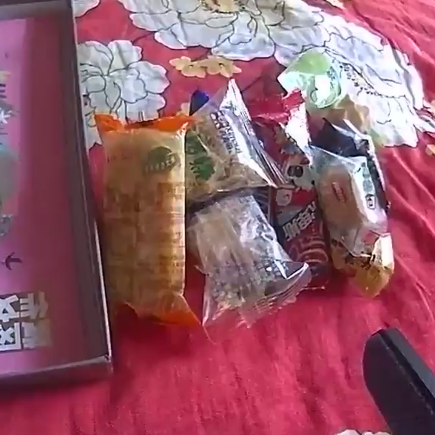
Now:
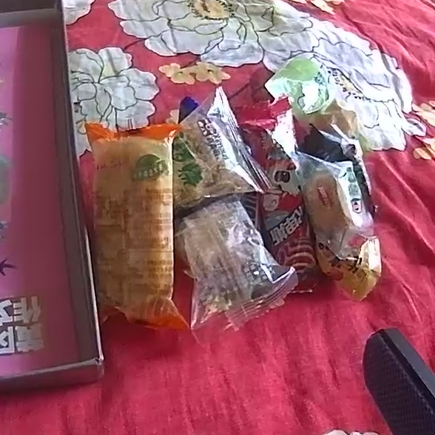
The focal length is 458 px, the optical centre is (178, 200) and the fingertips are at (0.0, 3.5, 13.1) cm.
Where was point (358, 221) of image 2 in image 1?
[372, 217]
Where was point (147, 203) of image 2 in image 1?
[159, 197]
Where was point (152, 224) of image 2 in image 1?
[164, 218]
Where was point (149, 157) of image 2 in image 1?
[160, 150]
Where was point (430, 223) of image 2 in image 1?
out of view
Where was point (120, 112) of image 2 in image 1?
[129, 105]
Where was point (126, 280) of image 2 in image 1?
[136, 275]
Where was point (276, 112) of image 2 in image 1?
[289, 105]
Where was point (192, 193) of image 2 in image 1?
[204, 187]
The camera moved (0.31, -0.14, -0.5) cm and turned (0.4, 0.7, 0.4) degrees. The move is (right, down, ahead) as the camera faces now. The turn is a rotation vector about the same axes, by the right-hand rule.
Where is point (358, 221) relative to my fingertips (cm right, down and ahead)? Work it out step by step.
Match in image 1: (372, 217)
Lens distortion: too large to triangulate
Depth ≈ 22.7 cm
Right of the camera ≈ 9.4 cm
Down from the camera ≈ 1.1 cm
From the fingertips = (right, down, depth) - fingertips = (9.4, 1.1, 22.7) - (0.0, 3.5, 13.1) = (9.4, -2.4, 9.6) cm
If I closed now, would that point be between the fingertips? no
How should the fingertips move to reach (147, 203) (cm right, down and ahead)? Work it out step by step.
Match in image 1: (159, 197)
Lens distortion: small
With the camera's turn undone = (159, 197) rotated by (-0.4, -0.7, -0.4) degrees = (153, 200)
Parallax in x = 153 - 147 = 6 px, too small to triangulate
Depth ≈ 20.8 cm
Right of the camera = (x - centre x) × depth / focal length = (147 - 178) × 20.8 / 458 = -1.4 cm
Down from the camera = (y - centre y) × depth / focal length = (203 - 200) × 20.8 / 458 = 0.1 cm
From the fingertips = (right, down, depth) - fingertips = (-1.4, 0.1, 20.8) - (0.0, 3.5, 13.1) = (-1.4, -3.4, 7.7) cm
If I closed now, would that point be between the fingertips? no
